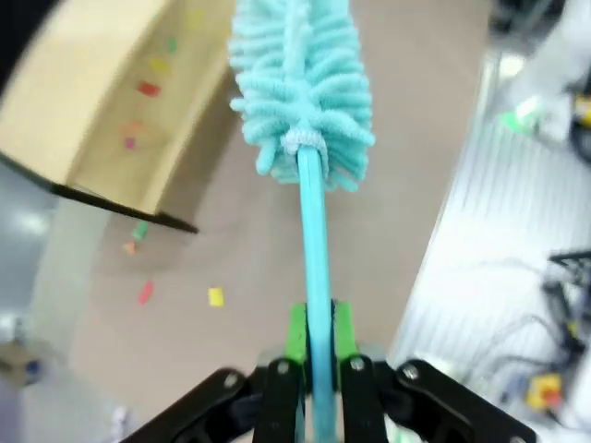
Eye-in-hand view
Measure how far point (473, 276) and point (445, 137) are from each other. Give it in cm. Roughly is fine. Approximately 31cm.
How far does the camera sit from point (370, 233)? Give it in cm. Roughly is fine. Approximately 56cm.
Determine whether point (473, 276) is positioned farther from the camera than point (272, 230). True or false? True.
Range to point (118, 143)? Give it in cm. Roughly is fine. Approximately 42cm.
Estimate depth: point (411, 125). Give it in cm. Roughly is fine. Approximately 58cm.
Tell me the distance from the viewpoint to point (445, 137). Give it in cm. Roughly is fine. Approximately 57cm.
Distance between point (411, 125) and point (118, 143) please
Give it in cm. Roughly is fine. Approximately 50cm.
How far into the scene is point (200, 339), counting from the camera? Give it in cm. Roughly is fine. Approximately 56cm.
